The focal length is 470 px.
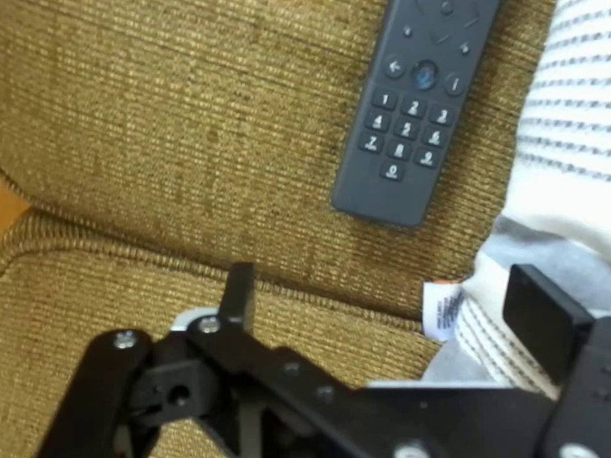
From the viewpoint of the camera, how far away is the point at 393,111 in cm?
20.2

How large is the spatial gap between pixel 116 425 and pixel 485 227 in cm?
21.0

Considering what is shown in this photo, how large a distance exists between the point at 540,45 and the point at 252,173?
0.14 m

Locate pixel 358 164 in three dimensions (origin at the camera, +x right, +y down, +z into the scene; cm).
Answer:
(2.3, -2.9, 20.7)

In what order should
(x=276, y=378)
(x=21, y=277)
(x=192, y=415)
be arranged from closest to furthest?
(x=276, y=378), (x=192, y=415), (x=21, y=277)

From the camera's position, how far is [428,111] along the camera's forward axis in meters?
0.20

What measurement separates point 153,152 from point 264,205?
61 mm

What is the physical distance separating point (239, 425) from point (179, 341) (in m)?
0.03

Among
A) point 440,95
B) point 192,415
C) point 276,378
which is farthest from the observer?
point 440,95

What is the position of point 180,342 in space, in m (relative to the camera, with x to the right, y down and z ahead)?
(-0.031, 0.028, 0.113)

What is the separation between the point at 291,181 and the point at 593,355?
15.8 cm

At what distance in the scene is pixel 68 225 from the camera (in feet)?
0.89

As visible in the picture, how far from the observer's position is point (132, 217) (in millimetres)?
251

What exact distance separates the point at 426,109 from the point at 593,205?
74 millimetres

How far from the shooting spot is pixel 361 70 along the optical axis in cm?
21.5

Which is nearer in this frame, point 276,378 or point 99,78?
point 276,378

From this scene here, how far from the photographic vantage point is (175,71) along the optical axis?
214 millimetres

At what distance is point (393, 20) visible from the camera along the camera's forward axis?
194mm

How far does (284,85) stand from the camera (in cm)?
21.6

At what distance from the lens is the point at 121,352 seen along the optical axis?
10.1 centimetres

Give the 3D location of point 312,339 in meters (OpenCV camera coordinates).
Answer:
(0.003, 0.061, 0.257)

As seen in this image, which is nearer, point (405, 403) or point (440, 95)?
point (405, 403)

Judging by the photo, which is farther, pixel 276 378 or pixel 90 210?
pixel 90 210
